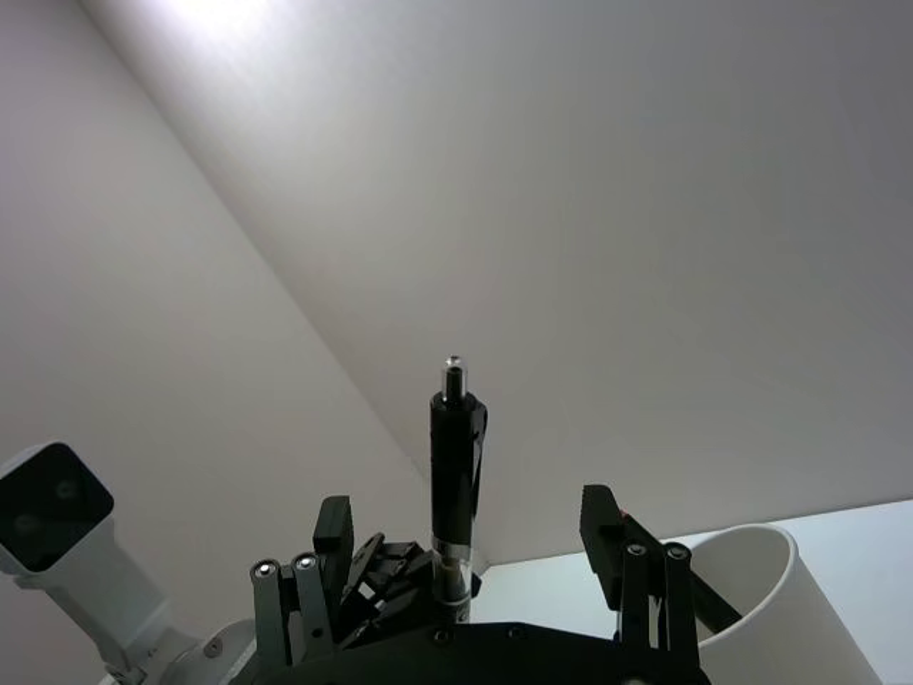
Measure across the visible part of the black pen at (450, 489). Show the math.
Real span ≈ 1.3 cm
Edge pixels: (431, 489), (478, 489)
Span in the image = 478 - 431 = 47 px
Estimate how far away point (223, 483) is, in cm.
83.7
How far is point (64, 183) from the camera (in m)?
0.867
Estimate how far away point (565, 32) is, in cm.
41.7
